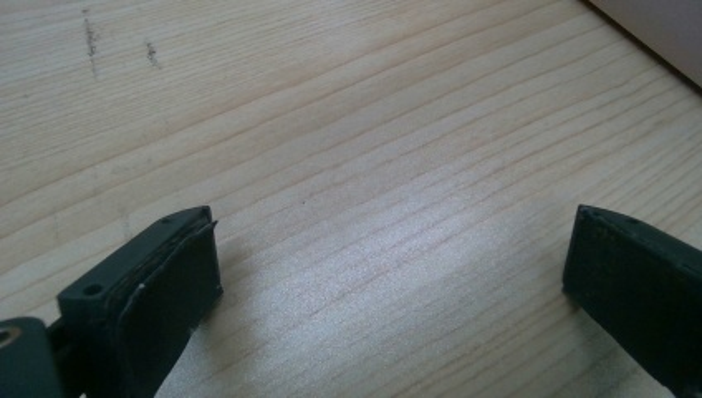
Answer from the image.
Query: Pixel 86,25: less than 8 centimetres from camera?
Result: No.
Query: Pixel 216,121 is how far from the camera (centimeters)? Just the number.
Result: 12.7
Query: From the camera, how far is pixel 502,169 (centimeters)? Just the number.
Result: 11.7
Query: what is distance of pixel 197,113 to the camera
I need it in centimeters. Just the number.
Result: 12.9
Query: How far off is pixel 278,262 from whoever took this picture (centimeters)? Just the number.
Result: 10.6
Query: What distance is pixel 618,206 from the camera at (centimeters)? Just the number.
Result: 11.1
